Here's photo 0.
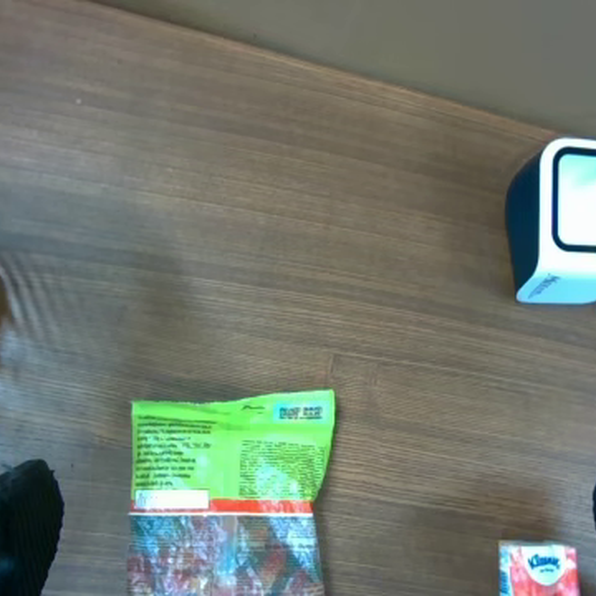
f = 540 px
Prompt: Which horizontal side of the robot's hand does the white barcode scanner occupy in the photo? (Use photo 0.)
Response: right

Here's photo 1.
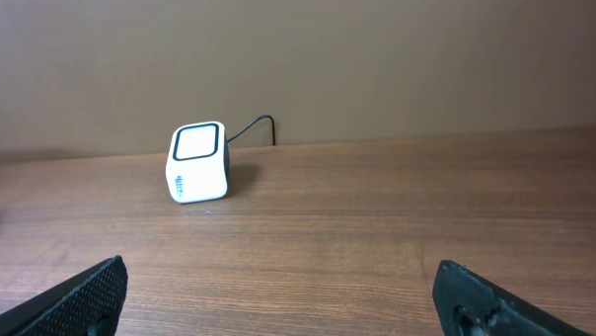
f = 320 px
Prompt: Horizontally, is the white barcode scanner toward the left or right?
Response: left

